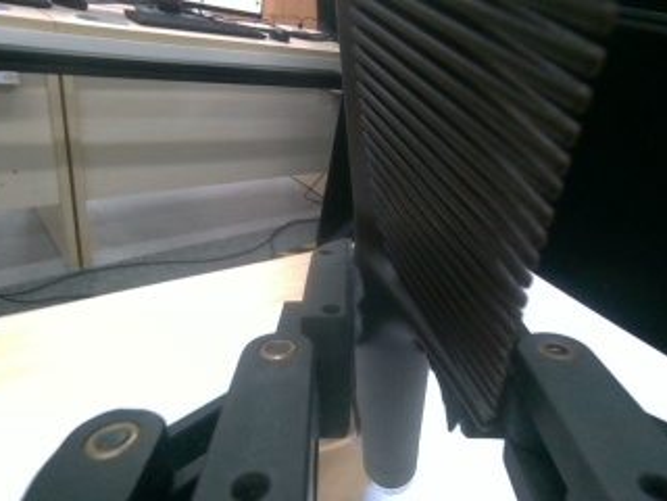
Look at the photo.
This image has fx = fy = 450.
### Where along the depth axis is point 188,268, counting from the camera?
153.6 cm

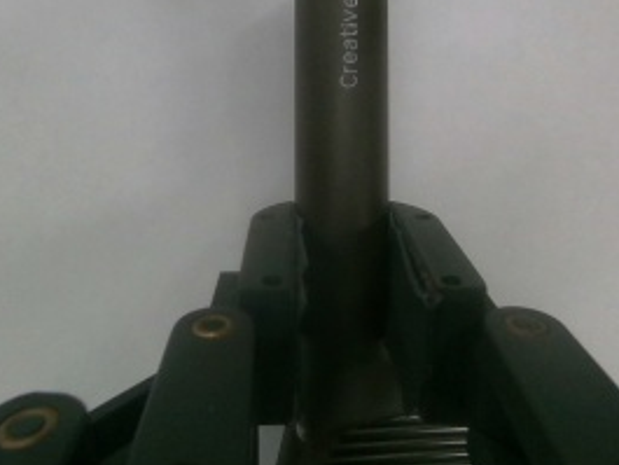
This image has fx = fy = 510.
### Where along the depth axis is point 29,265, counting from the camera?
11.5 cm

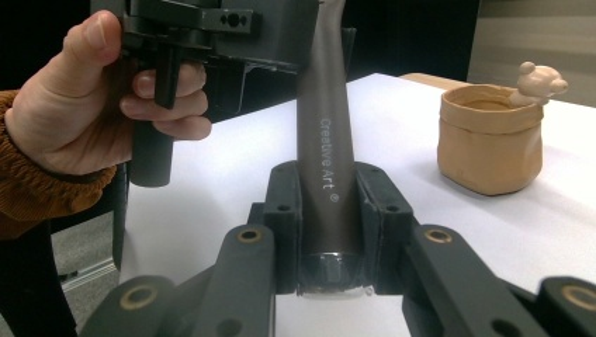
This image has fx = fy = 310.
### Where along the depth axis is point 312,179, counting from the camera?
8.3 cm

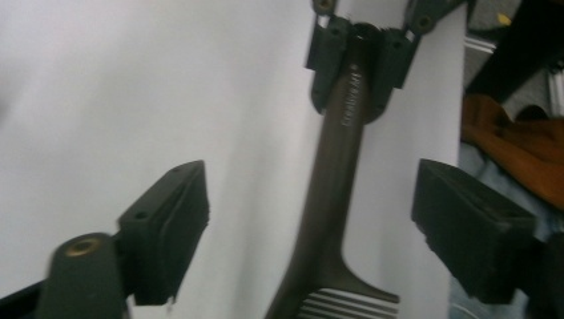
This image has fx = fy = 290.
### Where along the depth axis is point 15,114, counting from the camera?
18.3 cm

